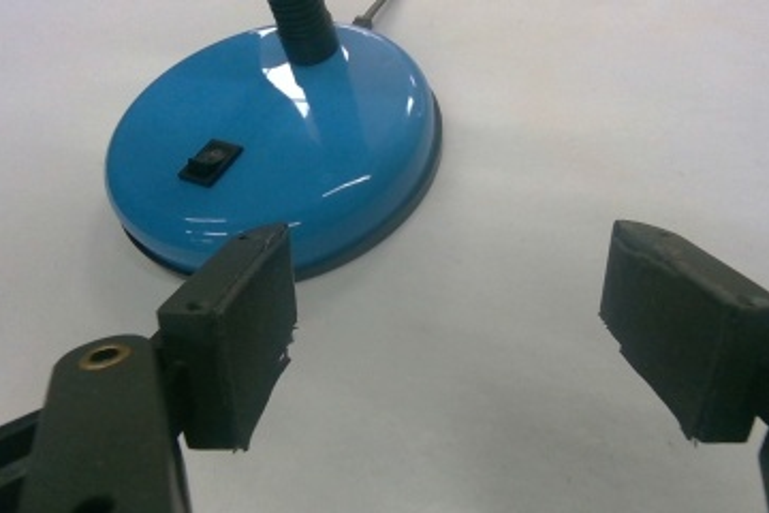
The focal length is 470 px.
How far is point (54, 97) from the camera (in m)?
0.26
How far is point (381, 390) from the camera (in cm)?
14.3
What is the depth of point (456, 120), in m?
0.21
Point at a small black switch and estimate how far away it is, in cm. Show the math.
Pixel: (212, 163)
Edges: (191, 180), (228, 144)
Apparent size = √((228 - 191)² + (180 - 144)²) = 52 px
Actual size ≈ 2.0 cm
Depth = focal length × actual size / apparent size = 470 × 2.0 / 52 = 18.1 cm
